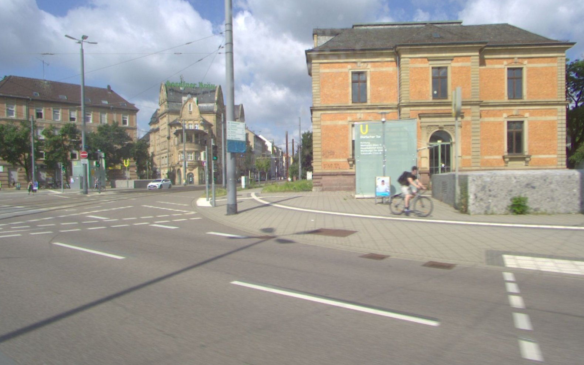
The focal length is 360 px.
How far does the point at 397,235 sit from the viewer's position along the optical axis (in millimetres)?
9263

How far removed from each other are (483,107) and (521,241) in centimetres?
2352

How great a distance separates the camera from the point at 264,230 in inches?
440

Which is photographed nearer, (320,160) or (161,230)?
(161,230)

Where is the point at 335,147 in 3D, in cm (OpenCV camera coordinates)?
(356, -271, 2924)

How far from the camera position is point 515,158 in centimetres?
2804

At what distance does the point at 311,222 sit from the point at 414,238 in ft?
13.2

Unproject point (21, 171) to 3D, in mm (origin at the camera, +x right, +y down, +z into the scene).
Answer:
(-47644, -1803, 66440)

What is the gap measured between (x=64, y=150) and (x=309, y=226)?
6853cm

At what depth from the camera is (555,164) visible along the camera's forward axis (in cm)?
2778

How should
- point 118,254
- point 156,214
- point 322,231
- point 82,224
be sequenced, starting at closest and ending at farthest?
point 118,254
point 322,231
point 82,224
point 156,214

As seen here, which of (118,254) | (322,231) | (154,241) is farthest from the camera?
(322,231)

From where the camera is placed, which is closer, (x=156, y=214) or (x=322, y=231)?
(x=322, y=231)

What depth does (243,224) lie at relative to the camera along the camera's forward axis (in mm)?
12465

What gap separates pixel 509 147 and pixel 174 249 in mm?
34036

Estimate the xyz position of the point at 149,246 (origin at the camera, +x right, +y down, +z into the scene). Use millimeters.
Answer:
(-3274, 1418, 8524)

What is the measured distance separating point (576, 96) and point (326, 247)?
221 ft

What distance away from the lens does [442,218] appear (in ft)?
38.2

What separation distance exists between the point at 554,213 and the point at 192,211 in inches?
559

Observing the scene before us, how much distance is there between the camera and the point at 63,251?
7.86 m

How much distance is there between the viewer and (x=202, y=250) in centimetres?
812

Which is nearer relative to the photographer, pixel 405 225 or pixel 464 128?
pixel 405 225

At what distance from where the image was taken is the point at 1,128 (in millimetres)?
57499
